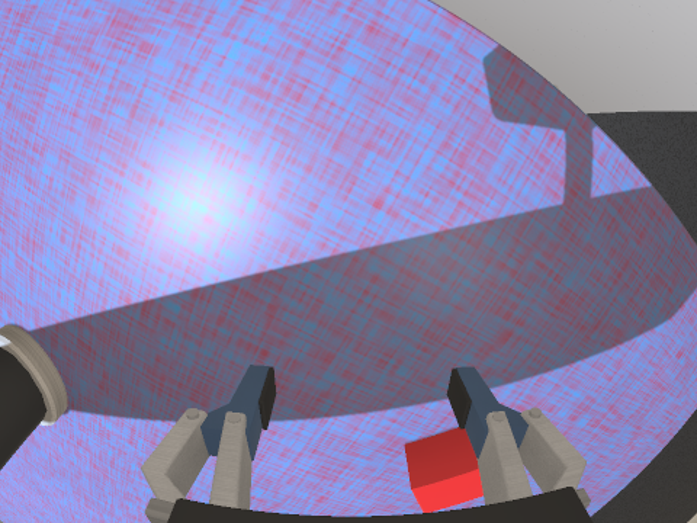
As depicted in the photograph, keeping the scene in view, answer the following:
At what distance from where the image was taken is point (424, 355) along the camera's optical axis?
18.4cm

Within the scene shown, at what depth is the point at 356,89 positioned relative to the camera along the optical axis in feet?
0.466

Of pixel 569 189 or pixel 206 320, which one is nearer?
pixel 569 189

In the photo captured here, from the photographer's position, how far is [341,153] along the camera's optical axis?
0.151 meters

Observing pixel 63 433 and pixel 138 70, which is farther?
pixel 63 433

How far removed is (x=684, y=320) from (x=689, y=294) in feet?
0.075

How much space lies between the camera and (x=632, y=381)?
196 millimetres

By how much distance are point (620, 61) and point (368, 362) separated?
61.7 centimetres

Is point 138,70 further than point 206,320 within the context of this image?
No

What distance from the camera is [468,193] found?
15.6cm

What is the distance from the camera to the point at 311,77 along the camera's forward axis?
140 mm

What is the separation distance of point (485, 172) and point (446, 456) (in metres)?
0.161

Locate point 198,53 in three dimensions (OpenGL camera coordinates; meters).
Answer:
(-0.070, 0.098, -0.135)

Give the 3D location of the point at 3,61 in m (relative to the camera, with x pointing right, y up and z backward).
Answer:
(-0.228, 0.132, -0.125)

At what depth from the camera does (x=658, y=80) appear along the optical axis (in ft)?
1.165

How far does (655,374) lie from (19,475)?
2.431 feet

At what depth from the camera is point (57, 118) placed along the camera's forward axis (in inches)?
5.57
